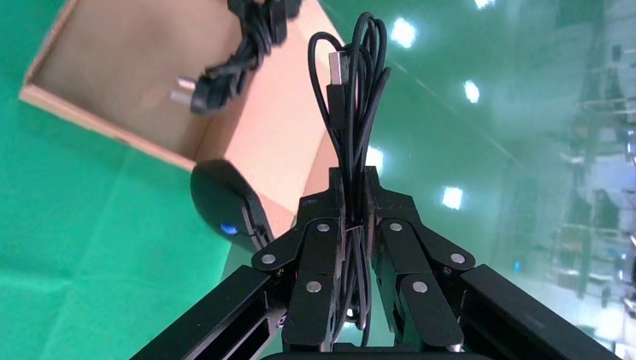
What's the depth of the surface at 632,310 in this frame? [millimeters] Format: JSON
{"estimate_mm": 3774}
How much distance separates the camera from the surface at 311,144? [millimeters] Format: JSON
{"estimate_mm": 541}
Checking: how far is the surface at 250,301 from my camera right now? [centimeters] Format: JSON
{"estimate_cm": 8.9}
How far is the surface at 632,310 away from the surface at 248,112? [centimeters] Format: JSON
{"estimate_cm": 497.1}
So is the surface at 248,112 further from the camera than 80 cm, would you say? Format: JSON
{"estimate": false}
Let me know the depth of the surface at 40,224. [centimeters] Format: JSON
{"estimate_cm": 36.4}
